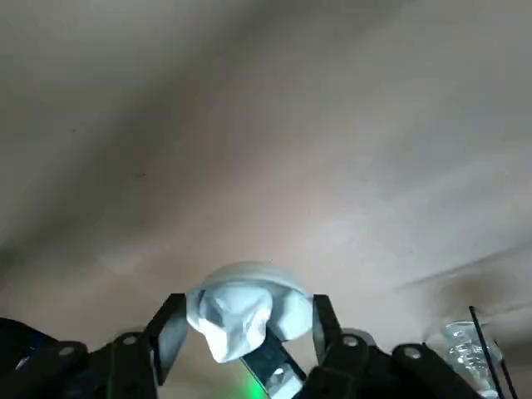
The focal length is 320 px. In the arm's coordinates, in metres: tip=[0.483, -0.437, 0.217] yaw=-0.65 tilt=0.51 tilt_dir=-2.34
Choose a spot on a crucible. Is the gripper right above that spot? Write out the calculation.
Crucible: pixel (253, 271)
Going straight down, the gripper lands at: (250, 308)
Error right in the picture ≈ 0.001 m
Error up in the picture ≈ 0.013 m
Picture right, in the arm's axes = (cos(yaw), sin(yaw)) = (cos(-0.65), sin(-0.65)) = (0.796, -0.605)
Picture up, in the arm's axes = (-sin(yaw), cos(yaw)) = (0.605, 0.796)
Move = error right · picture right + error up · picture up = 0.001 · (0.796, -0.605) + 0.013 · (0.605, 0.796) = (0.009, 0.010) m
Goal = tip + move = (0.483, -0.437) + (0.009, 0.010) = (0.492, -0.427) m
Distance to move = √(0.009² + 0.010²) = 0.013 m
Lined up (within 0.02 m)? 0.013 < 0.02, so yes
